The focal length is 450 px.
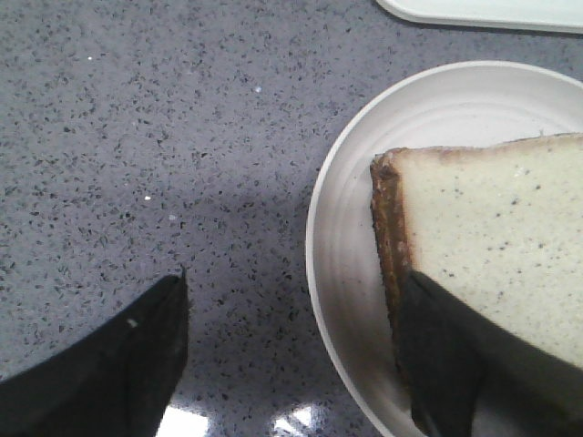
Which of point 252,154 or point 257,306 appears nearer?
point 257,306

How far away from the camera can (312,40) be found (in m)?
0.25

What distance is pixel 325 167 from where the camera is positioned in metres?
0.20

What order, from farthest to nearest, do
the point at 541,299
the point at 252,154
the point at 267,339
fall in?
the point at 252,154
the point at 267,339
the point at 541,299

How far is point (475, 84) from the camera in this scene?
0.23 metres

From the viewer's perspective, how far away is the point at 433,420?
0.09 metres

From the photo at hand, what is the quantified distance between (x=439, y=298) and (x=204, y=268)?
134mm

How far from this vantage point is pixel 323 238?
0.20m

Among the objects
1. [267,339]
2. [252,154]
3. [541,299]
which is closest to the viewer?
[541,299]

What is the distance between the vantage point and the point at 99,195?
8.38 inches

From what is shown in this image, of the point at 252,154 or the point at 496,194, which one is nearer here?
the point at 496,194

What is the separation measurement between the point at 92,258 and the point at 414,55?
199mm

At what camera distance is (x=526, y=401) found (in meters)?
0.07

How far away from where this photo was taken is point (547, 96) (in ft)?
0.76

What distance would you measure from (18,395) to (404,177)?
0.488 feet

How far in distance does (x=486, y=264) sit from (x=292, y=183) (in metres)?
0.10

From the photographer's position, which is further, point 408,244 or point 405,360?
point 408,244

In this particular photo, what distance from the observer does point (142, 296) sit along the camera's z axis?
96 mm

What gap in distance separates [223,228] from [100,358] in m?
0.14

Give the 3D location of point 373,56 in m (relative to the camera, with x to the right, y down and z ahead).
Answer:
(0.046, -0.079, 0.251)

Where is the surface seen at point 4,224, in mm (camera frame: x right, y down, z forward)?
(-131, 12, 205)

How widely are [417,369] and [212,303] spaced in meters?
0.12

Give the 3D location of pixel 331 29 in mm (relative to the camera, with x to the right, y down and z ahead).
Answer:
(22, -95, 253)
